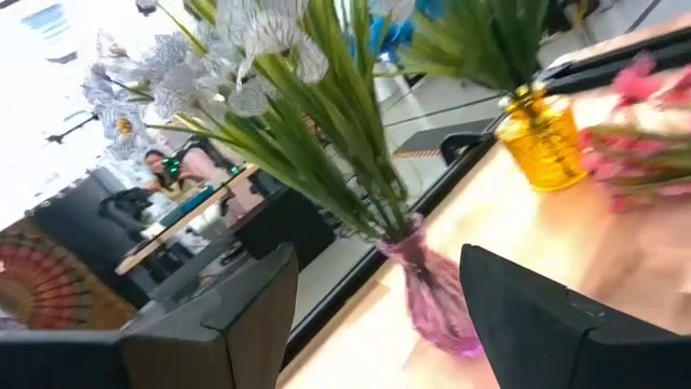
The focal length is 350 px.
**Question:** Along the gripper's forward direction, how far do the fingertips have left to the yellow vase at (538, 135)? Round it.
**Answer:** 0.24m

**Question:** Could you tell me how far to the left or right the yellow vase at (538, 135) is from the fingers? Round it.
**Answer:** right 0.17m

